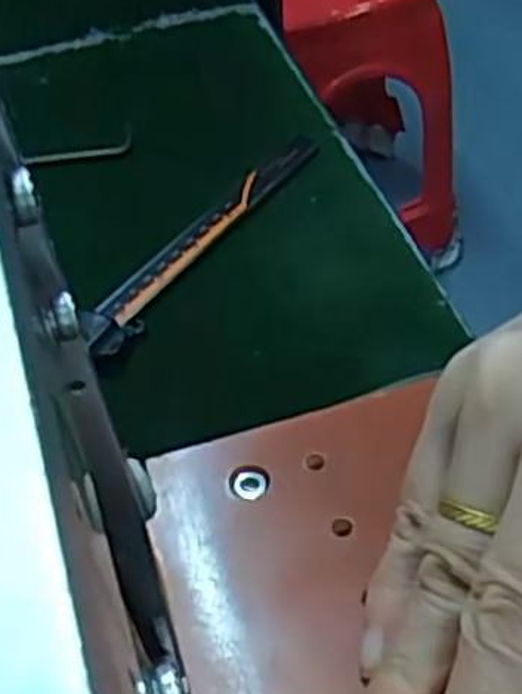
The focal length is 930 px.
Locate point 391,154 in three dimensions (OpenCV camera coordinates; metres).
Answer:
(0.232, -0.334, 1.673)

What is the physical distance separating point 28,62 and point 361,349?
28.5cm

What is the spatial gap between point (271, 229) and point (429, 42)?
859 mm

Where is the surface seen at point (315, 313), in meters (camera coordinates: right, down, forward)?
(0.025, -0.014, 0.413)

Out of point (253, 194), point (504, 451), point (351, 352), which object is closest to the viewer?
point (504, 451)

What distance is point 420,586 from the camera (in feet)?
0.584

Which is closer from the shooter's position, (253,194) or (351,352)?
(351,352)

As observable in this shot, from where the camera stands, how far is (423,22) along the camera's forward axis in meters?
1.201

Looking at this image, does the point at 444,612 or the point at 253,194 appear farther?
the point at 253,194

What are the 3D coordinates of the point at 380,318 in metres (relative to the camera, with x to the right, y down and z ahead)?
(0.052, -0.012, 0.403)

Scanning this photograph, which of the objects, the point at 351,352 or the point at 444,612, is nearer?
the point at 444,612

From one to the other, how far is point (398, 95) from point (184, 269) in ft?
3.931

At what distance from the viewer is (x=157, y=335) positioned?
415 mm

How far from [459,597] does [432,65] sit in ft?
3.724

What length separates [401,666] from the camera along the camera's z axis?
17.6cm

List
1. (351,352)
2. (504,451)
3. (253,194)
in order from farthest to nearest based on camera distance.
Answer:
(253,194)
(351,352)
(504,451)

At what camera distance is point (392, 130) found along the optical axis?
1622 millimetres

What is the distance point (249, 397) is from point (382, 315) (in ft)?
0.222

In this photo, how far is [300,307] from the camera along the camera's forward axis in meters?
0.415

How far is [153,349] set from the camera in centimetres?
41.5

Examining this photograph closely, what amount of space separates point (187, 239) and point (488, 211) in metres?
1.151

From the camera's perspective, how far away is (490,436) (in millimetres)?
171

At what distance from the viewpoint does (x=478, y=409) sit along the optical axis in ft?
0.570
